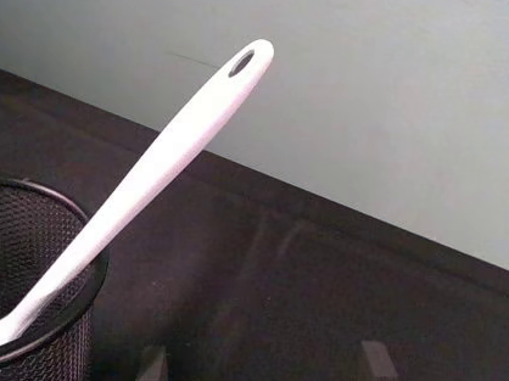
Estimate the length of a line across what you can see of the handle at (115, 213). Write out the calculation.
Real size: about 12.4 cm
Opposite edges: (16, 324), (269, 42)
Apparent size = sqrt((269 - 16)^2 + (324 - 42)^2) = 379 px
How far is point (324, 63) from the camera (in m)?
0.66
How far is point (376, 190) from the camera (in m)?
0.72
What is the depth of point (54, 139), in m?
0.39
